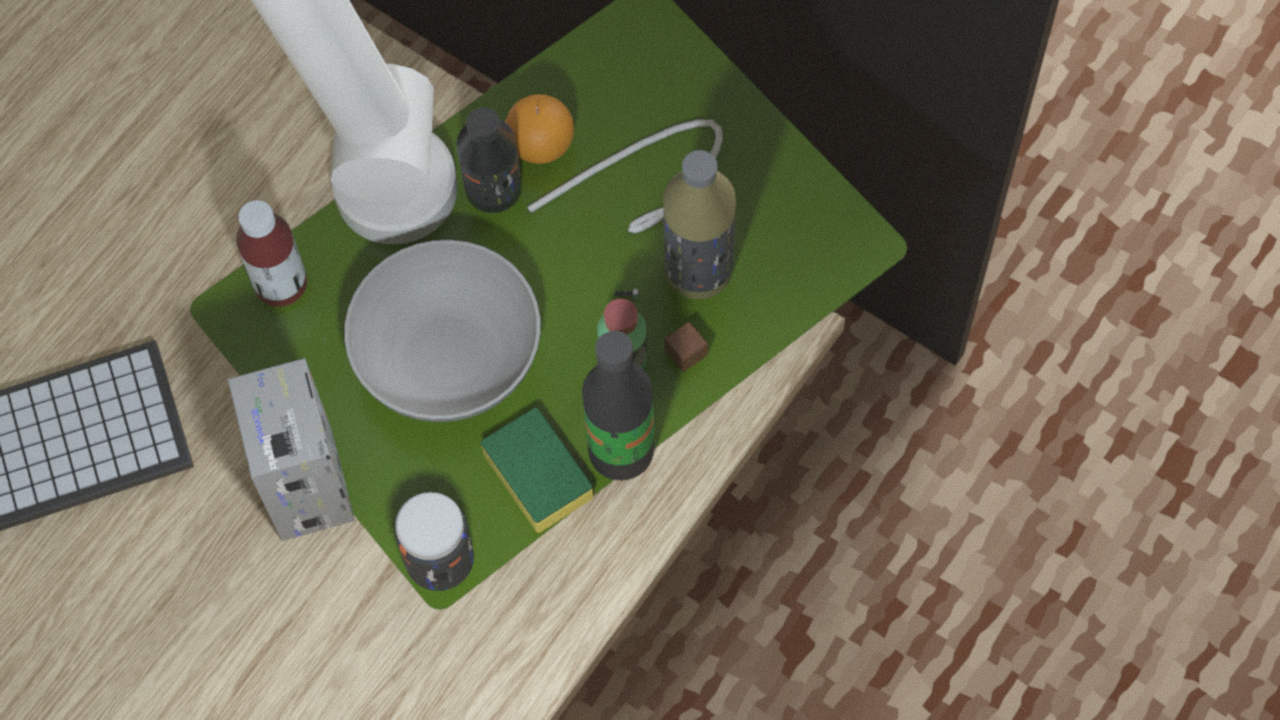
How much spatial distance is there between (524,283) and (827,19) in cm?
49.7

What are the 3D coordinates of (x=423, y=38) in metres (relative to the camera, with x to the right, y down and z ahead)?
(-0.287, -0.426, 3.116)

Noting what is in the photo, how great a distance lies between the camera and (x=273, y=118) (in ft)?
7.474

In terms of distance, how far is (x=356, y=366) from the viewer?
6.938 ft

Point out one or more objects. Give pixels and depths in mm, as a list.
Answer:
- box [291, 449]: 1962 mm
- bottle [489, 162]: 2146 mm

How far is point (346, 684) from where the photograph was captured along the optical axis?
2052mm

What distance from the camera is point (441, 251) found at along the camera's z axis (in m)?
2.166

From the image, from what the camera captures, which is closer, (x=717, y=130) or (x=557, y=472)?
(x=557, y=472)

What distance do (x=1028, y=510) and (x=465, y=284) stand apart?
37.11 inches

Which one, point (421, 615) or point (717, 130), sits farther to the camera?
point (717, 130)

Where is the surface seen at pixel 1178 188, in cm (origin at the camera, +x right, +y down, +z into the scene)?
(68.9, -21.9, 300.6)

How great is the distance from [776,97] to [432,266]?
23.86 inches

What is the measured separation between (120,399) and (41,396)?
0.072 meters

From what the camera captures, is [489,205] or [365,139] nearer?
[365,139]

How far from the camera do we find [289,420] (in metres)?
1.973

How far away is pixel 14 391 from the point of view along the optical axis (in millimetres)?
2153

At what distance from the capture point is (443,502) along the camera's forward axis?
6.600 ft

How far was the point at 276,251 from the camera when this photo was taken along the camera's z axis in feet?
6.909
